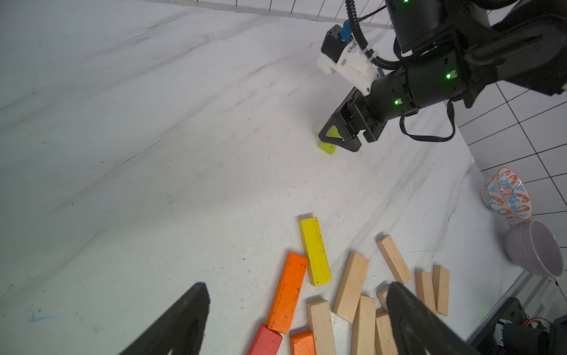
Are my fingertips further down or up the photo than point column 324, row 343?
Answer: up
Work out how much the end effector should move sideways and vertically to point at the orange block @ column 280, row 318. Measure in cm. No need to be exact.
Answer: left by 2 cm, down by 17 cm
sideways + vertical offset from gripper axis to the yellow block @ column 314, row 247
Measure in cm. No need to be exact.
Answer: right by 3 cm, down by 13 cm
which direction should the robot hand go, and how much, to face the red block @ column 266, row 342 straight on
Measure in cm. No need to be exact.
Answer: left by 3 cm, down by 18 cm
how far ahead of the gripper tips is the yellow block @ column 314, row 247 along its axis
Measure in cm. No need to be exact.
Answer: 16 cm
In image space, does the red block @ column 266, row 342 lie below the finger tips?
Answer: yes
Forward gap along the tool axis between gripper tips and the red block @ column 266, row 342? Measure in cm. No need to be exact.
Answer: 7 cm
